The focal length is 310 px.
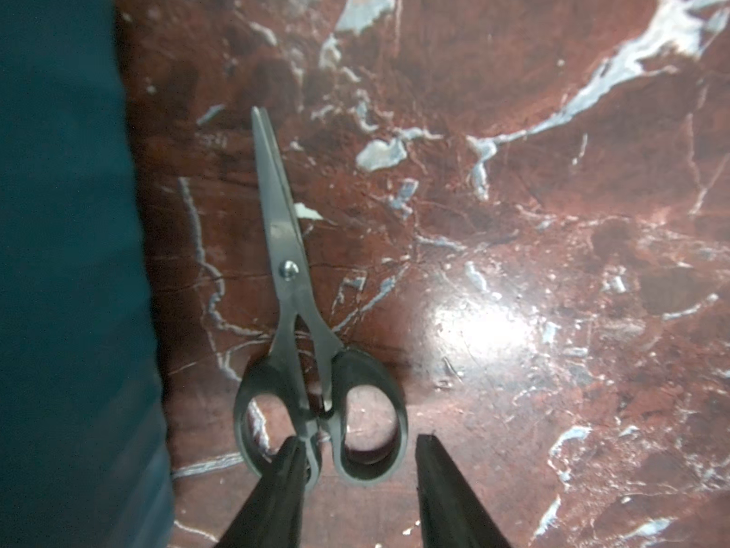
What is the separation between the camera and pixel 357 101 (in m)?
0.079

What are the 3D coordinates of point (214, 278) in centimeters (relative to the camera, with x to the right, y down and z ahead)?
(-4.6, 0.1, 9.4)

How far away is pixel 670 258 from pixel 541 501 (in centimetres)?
9.7

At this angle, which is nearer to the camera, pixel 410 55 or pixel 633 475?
pixel 410 55

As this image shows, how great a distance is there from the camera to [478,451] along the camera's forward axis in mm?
117

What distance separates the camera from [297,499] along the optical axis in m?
0.084

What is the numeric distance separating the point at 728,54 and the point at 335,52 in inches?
3.74

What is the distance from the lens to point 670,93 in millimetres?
79

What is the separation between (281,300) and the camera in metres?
0.094

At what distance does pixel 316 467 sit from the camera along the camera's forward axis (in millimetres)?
113

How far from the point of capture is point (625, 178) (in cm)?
8.5

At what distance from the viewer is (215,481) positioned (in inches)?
4.77

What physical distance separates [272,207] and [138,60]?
45 millimetres

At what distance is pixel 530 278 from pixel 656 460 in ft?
0.300

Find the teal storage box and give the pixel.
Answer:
(11,236)

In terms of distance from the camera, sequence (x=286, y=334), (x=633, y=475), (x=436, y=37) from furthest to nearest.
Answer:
(x=633, y=475)
(x=286, y=334)
(x=436, y=37)

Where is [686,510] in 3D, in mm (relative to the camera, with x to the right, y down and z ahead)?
(130, 89, 128)

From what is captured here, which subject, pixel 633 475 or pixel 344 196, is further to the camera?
pixel 633 475
